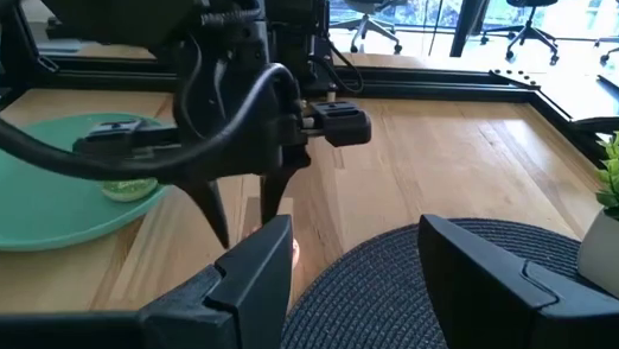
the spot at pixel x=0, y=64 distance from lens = 0.493 m.
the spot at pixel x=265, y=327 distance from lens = 0.077 m.
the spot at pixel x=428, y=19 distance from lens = 3.174 m.
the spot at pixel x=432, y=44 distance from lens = 3.112 m.
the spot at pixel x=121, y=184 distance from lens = 0.354 m.
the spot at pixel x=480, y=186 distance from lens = 0.405 m.
